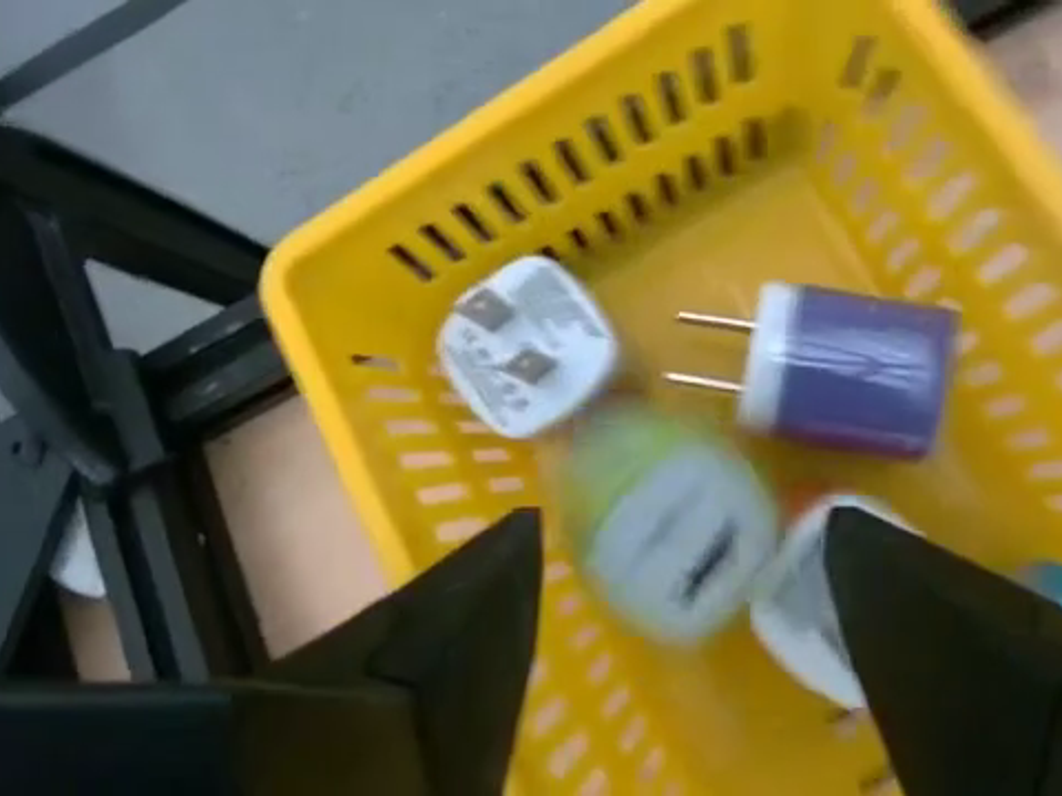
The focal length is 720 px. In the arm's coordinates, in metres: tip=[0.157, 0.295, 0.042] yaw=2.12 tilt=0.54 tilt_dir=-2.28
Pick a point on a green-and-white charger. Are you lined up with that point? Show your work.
Green-and-white charger: pixel (671, 531)
Where the gripper would land: (681, 530)
Gap right in the image ≈ -0.001 m
Gap up in the image ≈ 0.000 m
Image right, in the arm's axes = (cos(yaw), sin(yaw)) = (cos(2.12), sin(2.12)) = (-0.522, 0.853)
Image up, in the arm's axes = (-sin(yaw), cos(yaw)) = (-0.853, -0.522)
Move = gap right × image right + gap up × image up = -0.001 × (-0.522, 0.853) + 0.000 × (-0.853, -0.522) = (0.001, -0.001) m
Goal = tip + move = (0.157, 0.295) + (0.001, -0.001) = (0.158, 0.294) m
Length of the move = √(0.001² + (-0.001)²) = 0.001 m
Lined up (within 0.02 m)? 0.001 < 0.02, so yes
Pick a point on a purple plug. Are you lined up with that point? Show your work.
Purple plug: pixel (852, 368)
Where the gripper would land: (681, 530)
Gap right in the image ≈ 0.028 m
Gap up in the image ≈ 0.026 m
Image right, in the arm's axes = (cos(yaw), sin(yaw)) = (cos(2.12), sin(2.12)) = (-0.522, 0.853)
Image up, in the arm's axes = (-sin(yaw), cos(yaw)) = (-0.853, -0.522)
Move = gap right × image right + gap up × image up = 0.028 × (-0.522, 0.853) + 0.026 × (-0.853, -0.522) = (-0.037, 0.010) m
Goal = tip + move = (0.157, 0.295) + (-0.037, 0.010) = (0.120, 0.305) m
Length of the move = √((-0.037)² + 0.010²) = 0.038 m
Lined up (within 0.02 m)? 0.038 ≥ 0.02, so no
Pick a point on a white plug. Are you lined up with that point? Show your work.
White plug: pixel (527, 350)
Where the gripper would land: (681, 530)
Gap right in the image ≈ -0.025 m
Gap up in the image ≈ 0.030 m
Image right, in the arm's axes = (cos(yaw), sin(yaw)) = (cos(2.12), sin(2.12)) = (-0.522, 0.853)
Image up, in the arm's axes = (-sin(yaw), cos(yaw)) = (-0.853, -0.522)
Move = gap right × image right + gap up × image up = -0.025 × (-0.522, 0.853) + 0.030 × (-0.853, -0.522) = (-0.013, -0.037) m
Goal = tip + move = (0.157, 0.295) + (-0.013, -0.037) = (0.144, 0.258) m
Length of the move = √((-0.013)² + (-0.037)²) = 0.039 m
Lined up (within 0.02 m)? 0.039 ≥ 0.02, so no
